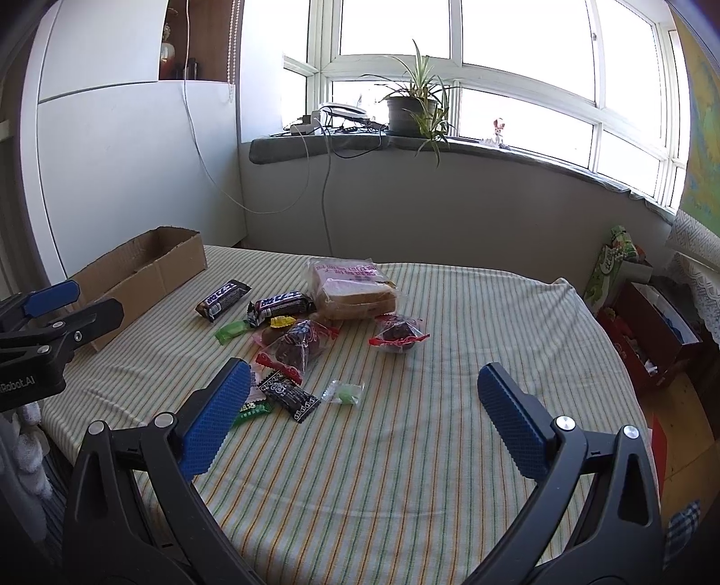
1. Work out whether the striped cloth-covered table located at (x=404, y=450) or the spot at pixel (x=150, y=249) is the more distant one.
The spot at pixel (x=150, y=249)
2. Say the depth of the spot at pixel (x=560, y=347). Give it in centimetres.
26.3 centimetres
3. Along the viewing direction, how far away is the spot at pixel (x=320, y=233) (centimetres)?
81.0 centimetres
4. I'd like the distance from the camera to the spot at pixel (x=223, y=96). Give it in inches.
23.3 inches
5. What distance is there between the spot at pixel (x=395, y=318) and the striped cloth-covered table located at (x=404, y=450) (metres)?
0.132 metres
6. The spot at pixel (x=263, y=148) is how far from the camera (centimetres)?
71.7 centimetres
